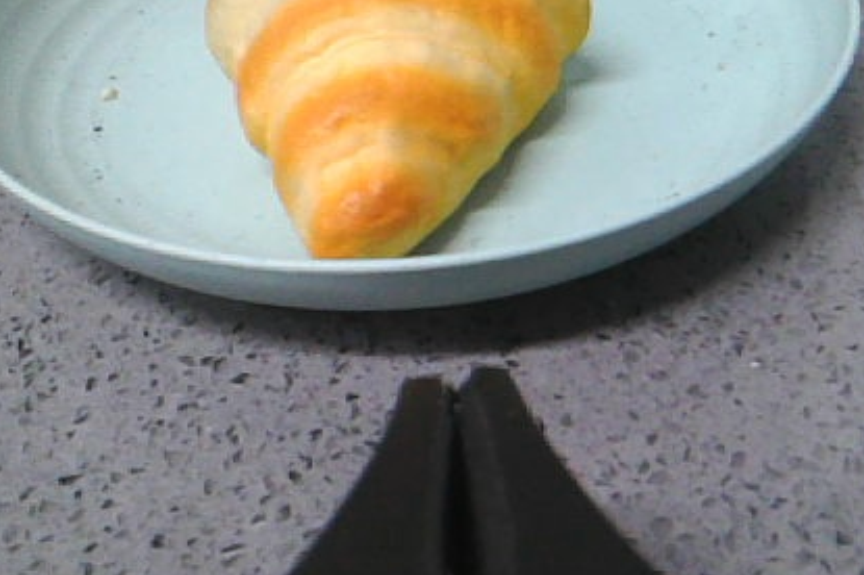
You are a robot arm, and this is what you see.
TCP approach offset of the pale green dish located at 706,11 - 15.9 centimetres
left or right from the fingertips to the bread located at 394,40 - left
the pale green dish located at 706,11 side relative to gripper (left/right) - right
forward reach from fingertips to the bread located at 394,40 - 9.2 centimetres
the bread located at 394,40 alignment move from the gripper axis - left: 1.2 centimetres, then up: 2.7 centimetres
